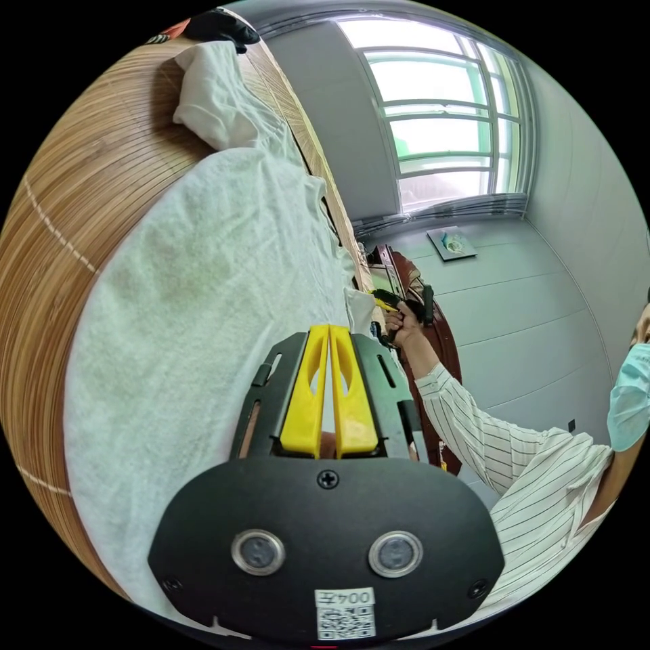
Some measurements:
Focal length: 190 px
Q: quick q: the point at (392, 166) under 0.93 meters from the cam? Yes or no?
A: No.
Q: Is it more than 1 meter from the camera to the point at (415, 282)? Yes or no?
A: Yes.
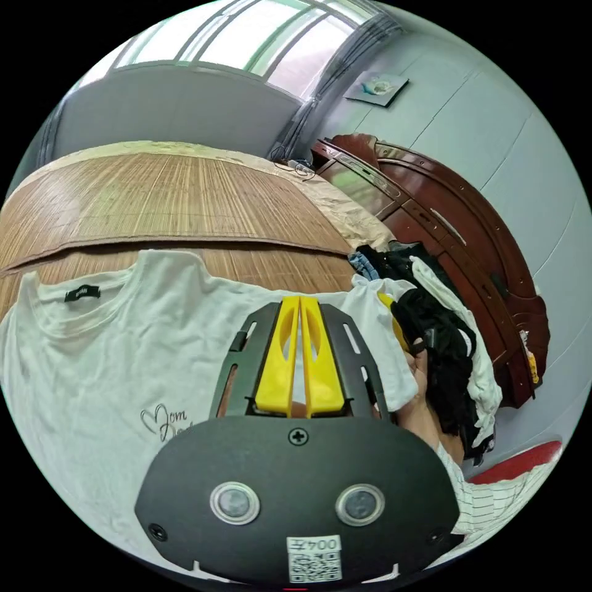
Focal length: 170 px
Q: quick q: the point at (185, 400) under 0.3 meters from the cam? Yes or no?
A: Yes.
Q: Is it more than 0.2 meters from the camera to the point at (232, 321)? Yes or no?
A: Yes.
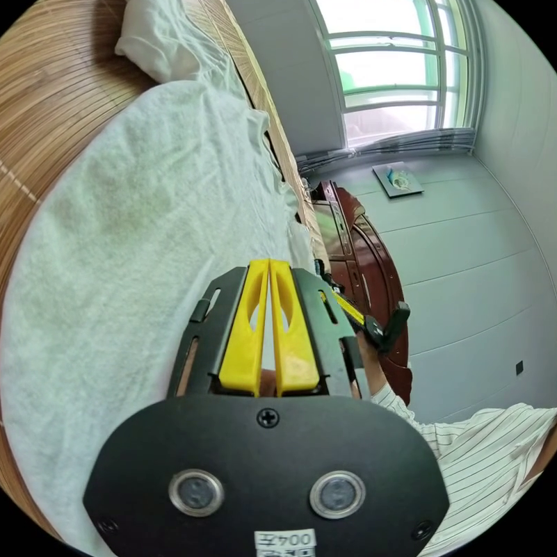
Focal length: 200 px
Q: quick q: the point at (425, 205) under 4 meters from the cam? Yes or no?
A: Yes.
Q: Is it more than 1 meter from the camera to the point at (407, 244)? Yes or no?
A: Yes.
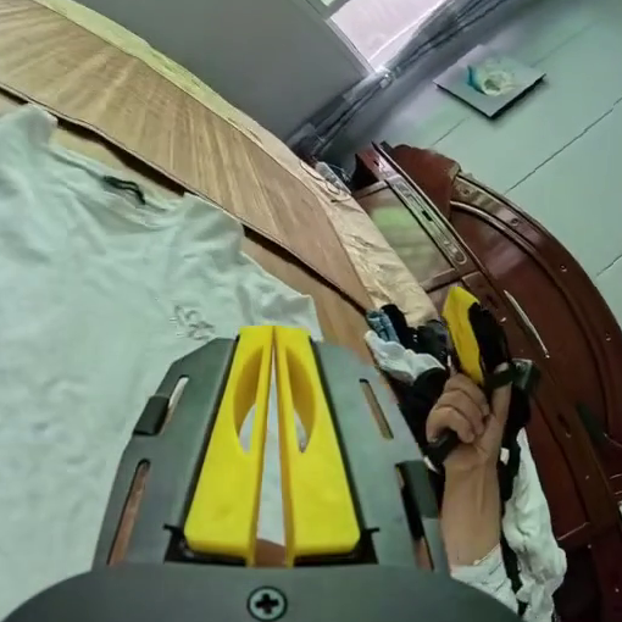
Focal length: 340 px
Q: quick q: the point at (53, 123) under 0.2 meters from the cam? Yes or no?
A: No.
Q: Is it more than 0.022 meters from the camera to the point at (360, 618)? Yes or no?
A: Yes.
